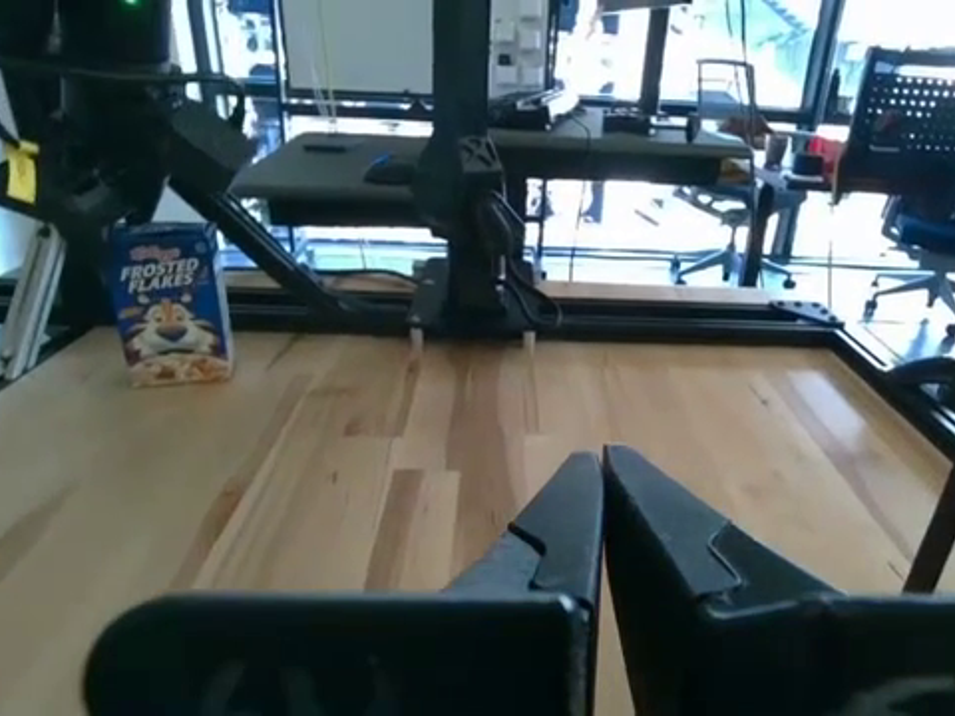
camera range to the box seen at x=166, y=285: 49 centimeters
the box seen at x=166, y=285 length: 13 centimeters
